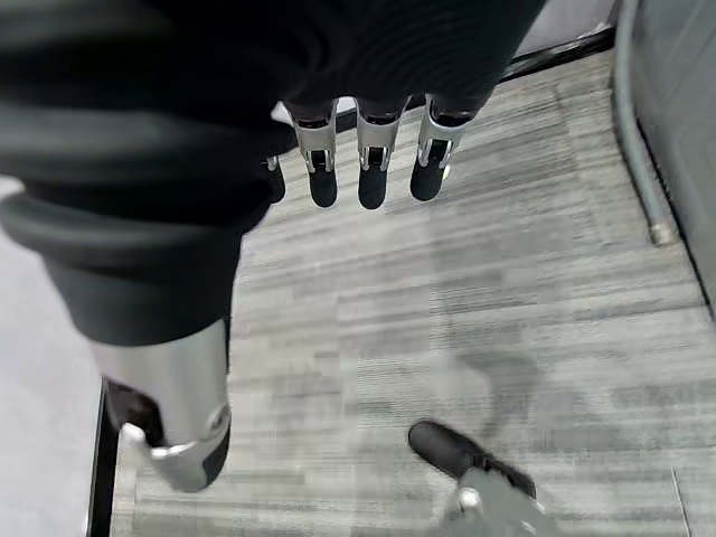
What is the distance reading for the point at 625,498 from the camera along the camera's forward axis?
506mm

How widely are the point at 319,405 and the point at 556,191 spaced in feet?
1.957

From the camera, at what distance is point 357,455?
2.126 feet

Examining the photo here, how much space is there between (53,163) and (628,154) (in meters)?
0.805

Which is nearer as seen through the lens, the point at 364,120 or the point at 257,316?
the point at 364,120

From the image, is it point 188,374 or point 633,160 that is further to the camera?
point 633,160

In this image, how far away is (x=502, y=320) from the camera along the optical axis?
619 millimetres

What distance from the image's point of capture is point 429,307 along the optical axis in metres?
0.669

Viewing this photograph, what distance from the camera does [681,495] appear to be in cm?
48.5

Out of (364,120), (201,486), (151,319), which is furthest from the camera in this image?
(364,120)

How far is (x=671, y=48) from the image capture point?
482 mm

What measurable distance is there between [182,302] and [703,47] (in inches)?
26.10

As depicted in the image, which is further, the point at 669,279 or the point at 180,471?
the point at 669,279

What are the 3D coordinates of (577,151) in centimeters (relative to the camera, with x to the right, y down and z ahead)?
(43.4, -24.4, 65.0)

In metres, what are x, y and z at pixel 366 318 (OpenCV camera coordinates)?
(0.051, 0.067, 0.707)

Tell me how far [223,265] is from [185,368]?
2.2 centimetres

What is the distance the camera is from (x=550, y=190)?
0.649m

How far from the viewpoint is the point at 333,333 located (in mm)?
723

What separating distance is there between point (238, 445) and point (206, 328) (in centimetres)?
76.0

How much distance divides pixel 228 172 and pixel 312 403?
0.691 metres

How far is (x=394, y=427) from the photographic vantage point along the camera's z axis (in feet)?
2.093

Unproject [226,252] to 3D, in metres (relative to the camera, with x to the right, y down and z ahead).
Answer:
(-0.022, -0.006, 0.069)

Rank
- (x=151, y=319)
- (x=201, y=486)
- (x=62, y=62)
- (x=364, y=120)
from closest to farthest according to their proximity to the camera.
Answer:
(x=62, y=62) → (x=151, y=319) → (x=201, y=486) → (x=364, y=120)
